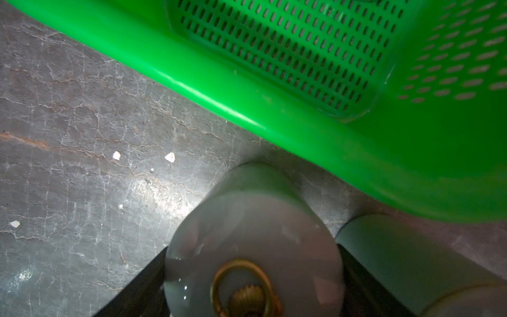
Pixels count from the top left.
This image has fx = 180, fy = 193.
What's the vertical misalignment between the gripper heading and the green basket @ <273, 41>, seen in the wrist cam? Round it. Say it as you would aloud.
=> up ten centimetres
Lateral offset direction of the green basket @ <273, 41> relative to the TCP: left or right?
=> right
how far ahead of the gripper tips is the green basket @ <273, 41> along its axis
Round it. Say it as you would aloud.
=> eleven centimetres
